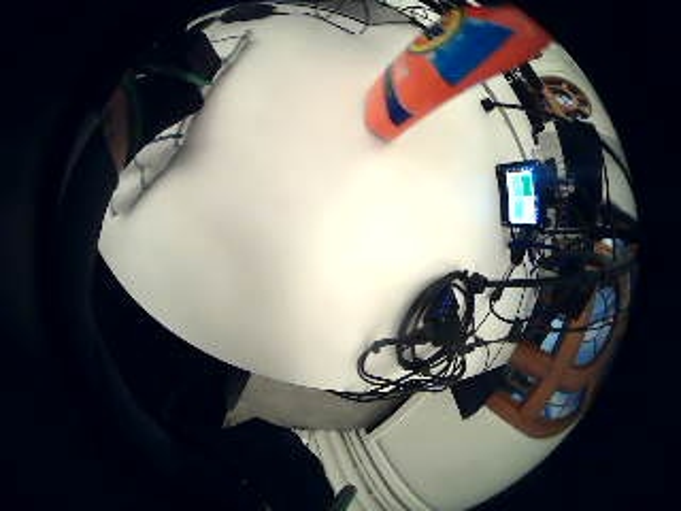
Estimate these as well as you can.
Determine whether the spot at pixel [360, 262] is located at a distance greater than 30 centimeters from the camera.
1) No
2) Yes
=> 1
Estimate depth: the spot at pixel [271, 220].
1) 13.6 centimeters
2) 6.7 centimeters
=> 1
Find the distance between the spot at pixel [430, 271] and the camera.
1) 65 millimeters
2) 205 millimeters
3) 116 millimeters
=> 2
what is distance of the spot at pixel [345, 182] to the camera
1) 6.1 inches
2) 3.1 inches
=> 1
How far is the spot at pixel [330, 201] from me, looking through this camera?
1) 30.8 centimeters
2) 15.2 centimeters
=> 2
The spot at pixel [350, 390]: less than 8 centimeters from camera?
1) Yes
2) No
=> 2
